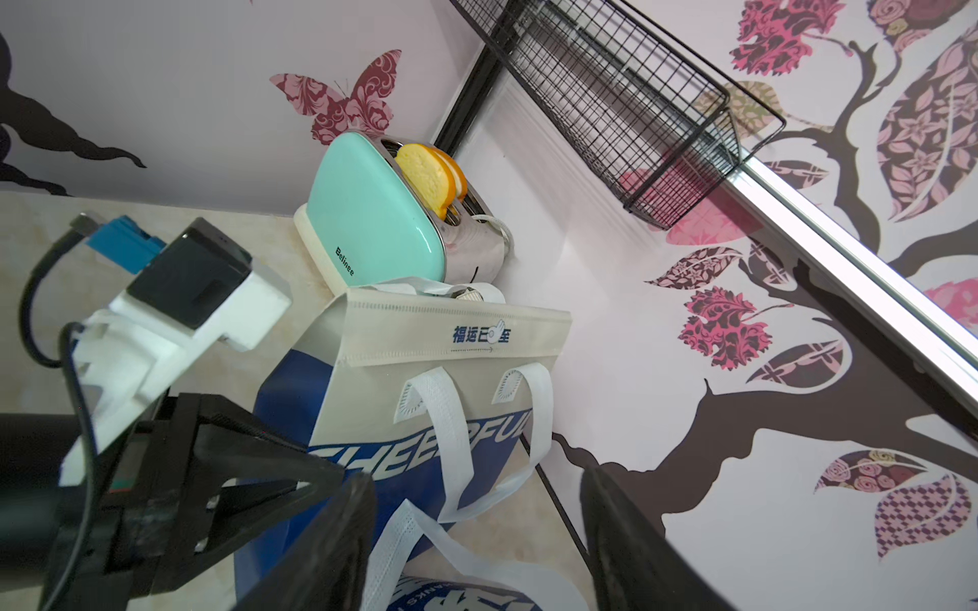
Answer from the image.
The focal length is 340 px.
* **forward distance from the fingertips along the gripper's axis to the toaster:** 0.351m
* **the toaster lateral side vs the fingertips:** left
